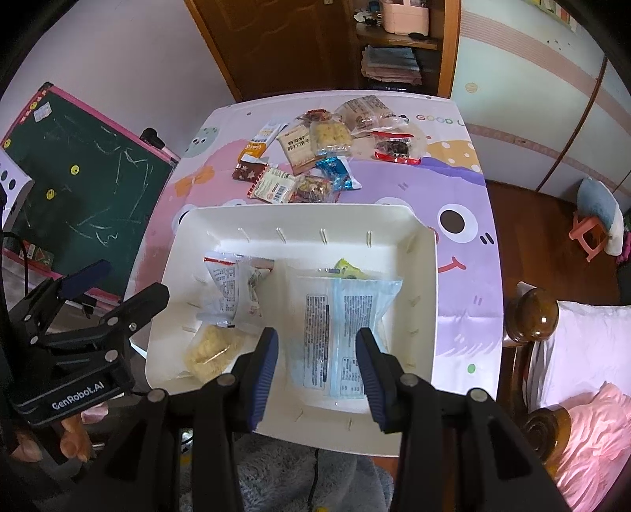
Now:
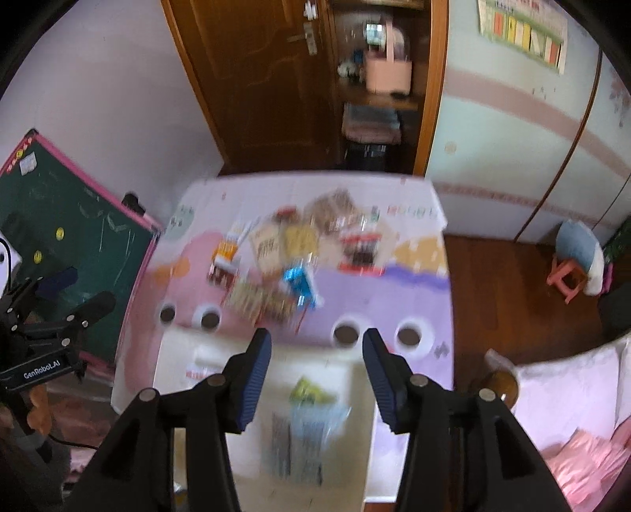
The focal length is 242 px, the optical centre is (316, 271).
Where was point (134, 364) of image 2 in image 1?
[146, 278]
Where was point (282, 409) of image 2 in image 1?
[318, 288]
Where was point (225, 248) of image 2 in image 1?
[253, 147]
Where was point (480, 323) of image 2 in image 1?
[505, 267]
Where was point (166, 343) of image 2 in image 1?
[185, 227]
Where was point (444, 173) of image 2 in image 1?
[466, 112]
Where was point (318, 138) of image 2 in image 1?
[336, 83]
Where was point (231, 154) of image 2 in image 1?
hidden
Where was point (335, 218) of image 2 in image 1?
[367, 114]
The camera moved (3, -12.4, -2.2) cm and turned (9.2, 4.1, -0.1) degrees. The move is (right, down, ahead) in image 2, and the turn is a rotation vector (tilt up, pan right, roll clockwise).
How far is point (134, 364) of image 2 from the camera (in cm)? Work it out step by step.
Same point in image 1: (146, 278)
Lens distortion: too large to triangulate
Depth by eye: about 37.2 cm
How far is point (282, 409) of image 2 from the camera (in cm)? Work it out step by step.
Same point in image 1: (318, 288)
Lens distortion: too large to triangulate
Depth by eye: about 27.9 cm
